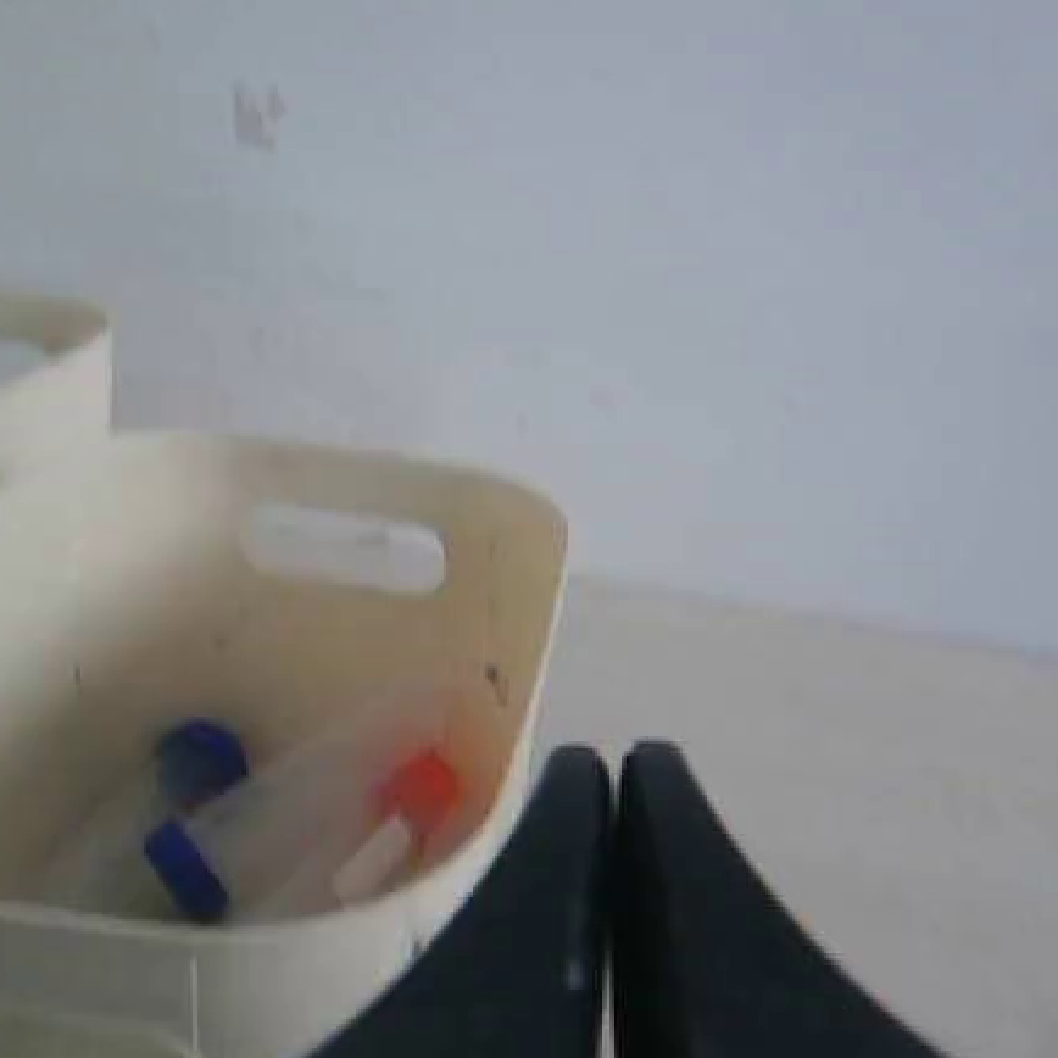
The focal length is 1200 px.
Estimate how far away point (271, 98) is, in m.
0.625
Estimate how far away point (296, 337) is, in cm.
67.3
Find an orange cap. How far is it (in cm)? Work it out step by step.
Location: (420, 791)
Endpoints: (400, 815), (446, 762)
Span in the image = √((446 − 400)² + (815 − 762)²) = 70 px
Physical span ≈ 2.8 cm
Distance from the camera = focal length × physical span ÷ span in the image = 1200 × 2.8 ÷ 70 = 48.0 cm
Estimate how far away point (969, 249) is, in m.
0.610
